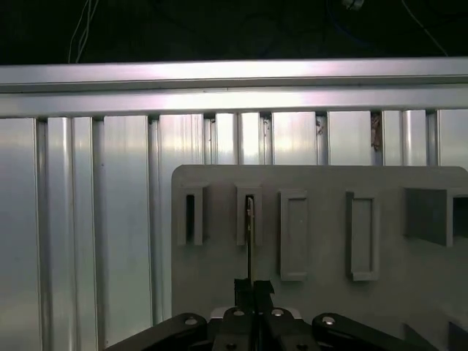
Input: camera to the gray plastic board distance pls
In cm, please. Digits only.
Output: 18.8
